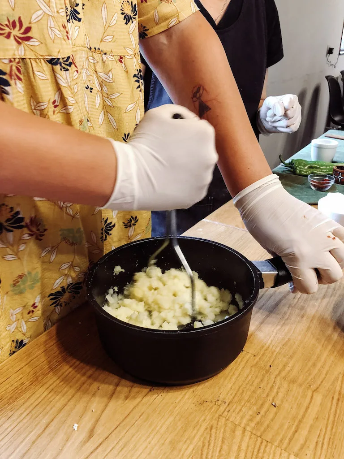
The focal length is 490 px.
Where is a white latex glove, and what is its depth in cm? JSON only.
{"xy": [164, 162], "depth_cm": 49.2}
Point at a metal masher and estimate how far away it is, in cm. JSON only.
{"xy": [178, 252], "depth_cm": 61.5}
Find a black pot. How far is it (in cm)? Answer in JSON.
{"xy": [179, 344], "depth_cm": 49.7}
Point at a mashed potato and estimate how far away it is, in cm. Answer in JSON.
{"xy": [168, 300], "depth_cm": 61.0}
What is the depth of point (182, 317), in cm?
59.5
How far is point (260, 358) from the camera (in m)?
0.58
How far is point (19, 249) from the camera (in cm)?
55.8
